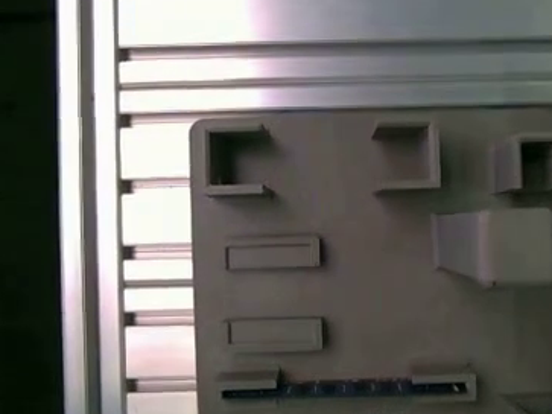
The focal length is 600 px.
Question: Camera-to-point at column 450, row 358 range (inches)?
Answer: 13.6

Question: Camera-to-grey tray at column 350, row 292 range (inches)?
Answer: 13.8

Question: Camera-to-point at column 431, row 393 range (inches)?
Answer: 12.7

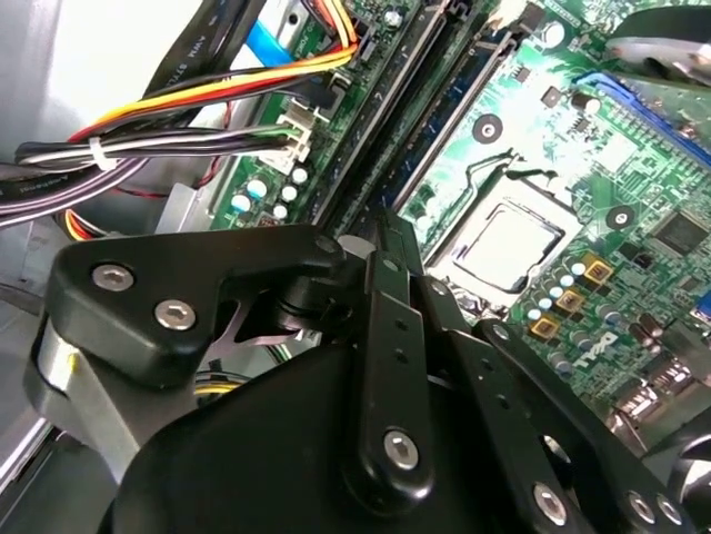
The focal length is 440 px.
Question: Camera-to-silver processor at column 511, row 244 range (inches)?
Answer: 7.6

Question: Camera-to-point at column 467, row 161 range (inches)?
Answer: 7.1

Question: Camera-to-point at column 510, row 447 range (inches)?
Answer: 2.9

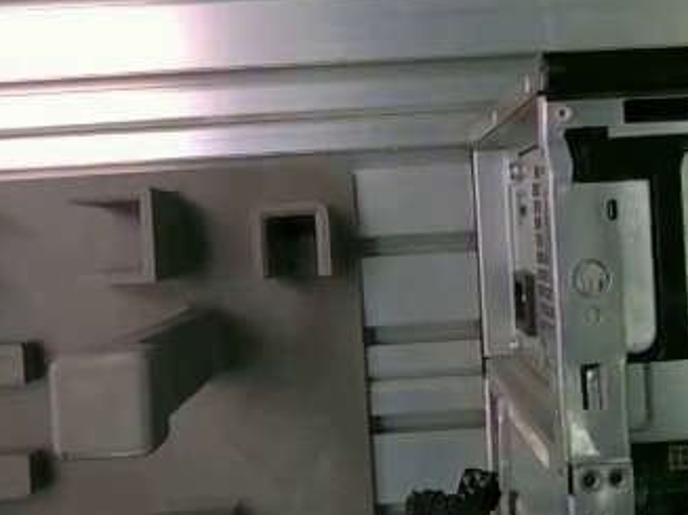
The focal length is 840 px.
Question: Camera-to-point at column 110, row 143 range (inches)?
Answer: 14.9

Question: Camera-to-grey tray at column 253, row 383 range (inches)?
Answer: 14.7

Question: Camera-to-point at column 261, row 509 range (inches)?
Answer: 14.8

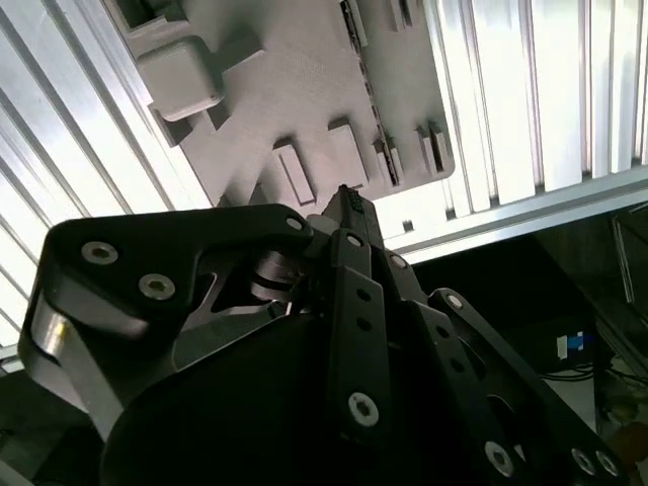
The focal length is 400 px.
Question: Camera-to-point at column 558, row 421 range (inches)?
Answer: 3.4

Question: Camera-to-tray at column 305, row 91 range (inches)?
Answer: 11.9

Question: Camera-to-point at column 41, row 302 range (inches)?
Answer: 2.9

